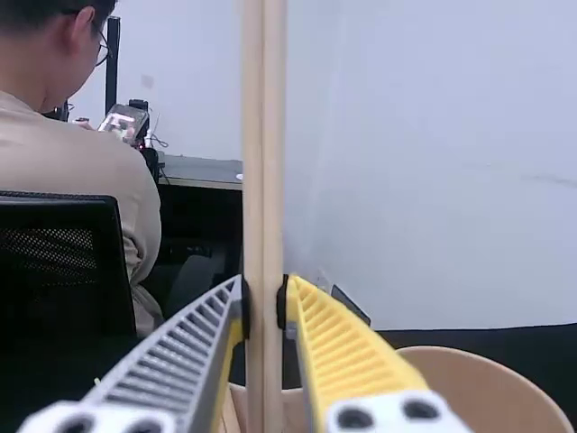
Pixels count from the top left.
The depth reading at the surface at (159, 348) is 9.0 centimeters.
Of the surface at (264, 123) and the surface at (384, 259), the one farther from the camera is the surface at (384, 259).
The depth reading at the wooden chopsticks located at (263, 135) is 11.9 centimeters.
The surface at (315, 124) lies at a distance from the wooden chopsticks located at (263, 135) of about 140.3 centimeters.
